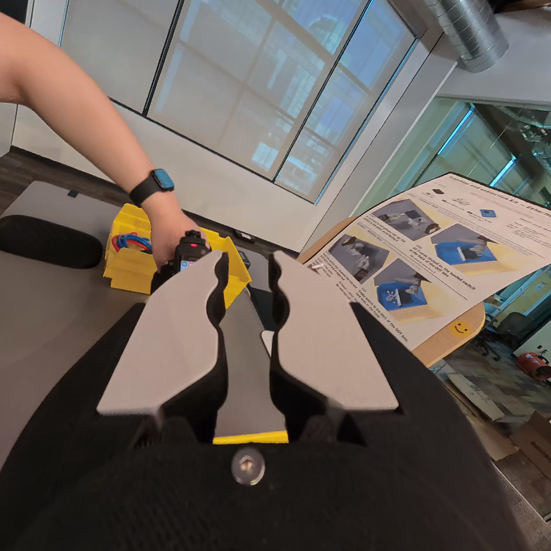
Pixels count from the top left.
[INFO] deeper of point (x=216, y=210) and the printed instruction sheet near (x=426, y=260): point (x=216, y=210)
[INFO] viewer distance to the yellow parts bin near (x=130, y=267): 1.7 feet
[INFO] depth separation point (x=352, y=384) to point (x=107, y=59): 7.0 feet
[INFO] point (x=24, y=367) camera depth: 1.1 feet
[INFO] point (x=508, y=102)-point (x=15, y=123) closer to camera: point (x=15, y=123)
